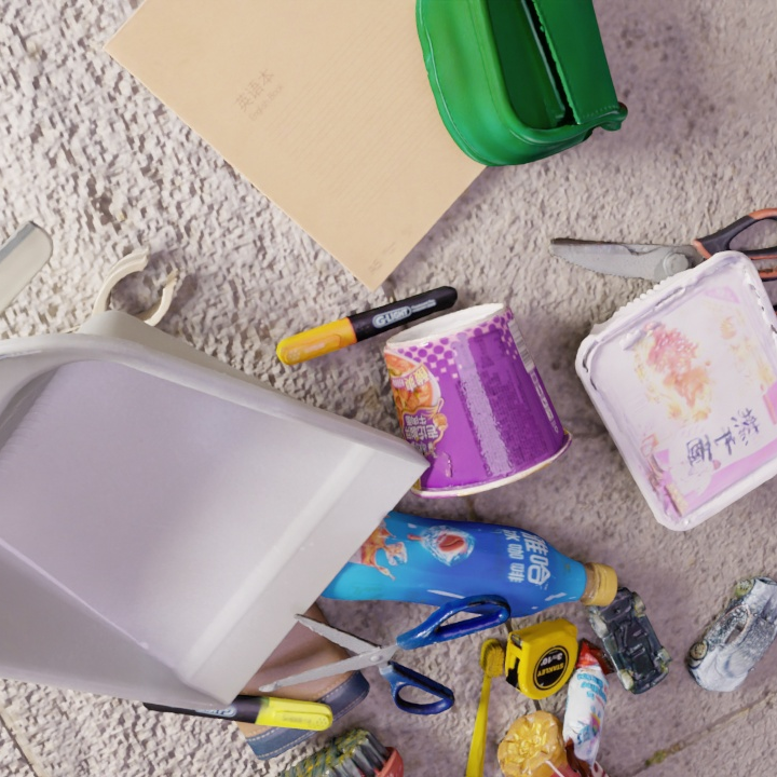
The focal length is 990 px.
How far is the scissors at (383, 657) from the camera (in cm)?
65.8
